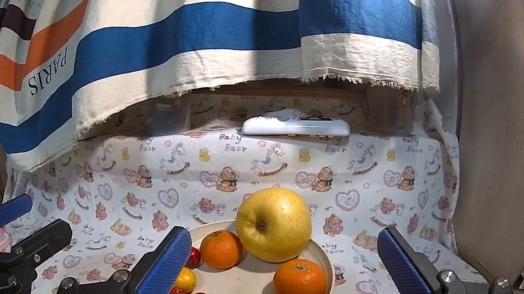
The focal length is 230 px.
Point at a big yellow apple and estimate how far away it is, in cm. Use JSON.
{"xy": [273, 220], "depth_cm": 21.8}
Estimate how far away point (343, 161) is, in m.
0.302
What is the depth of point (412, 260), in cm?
7.2
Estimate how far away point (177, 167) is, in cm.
28.7
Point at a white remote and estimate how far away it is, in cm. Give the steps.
Position in the image: (267, 125)
Edges: (244, 122), (348, 124)
Size in the image = √((348 − 244)² + (124 − 122)²) = 104 px
Actual size ≈ 13.5 cm
Distance from the camera = focal length × actual size ÷ size in the image = 230 × 13.5 ÷ 104 = 29.9 cm
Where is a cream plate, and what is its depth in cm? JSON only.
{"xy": [244, 285], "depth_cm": 21.1}
